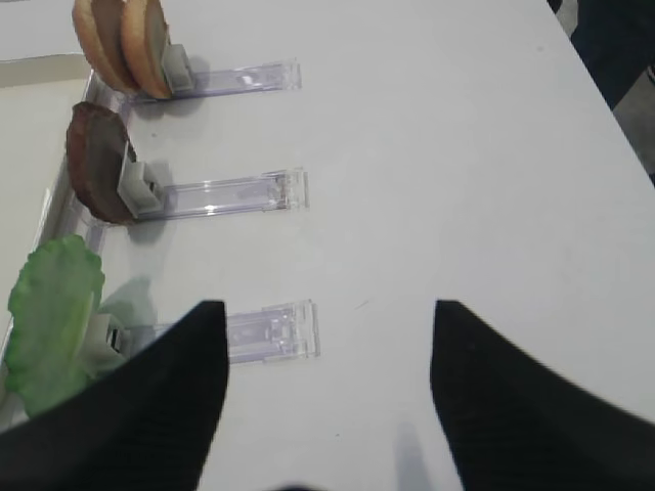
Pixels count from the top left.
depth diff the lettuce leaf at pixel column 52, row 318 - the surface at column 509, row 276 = -0.076m
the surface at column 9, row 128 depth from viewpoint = 0.478m
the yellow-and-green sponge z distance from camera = not in the image
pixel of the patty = column 97, row 164
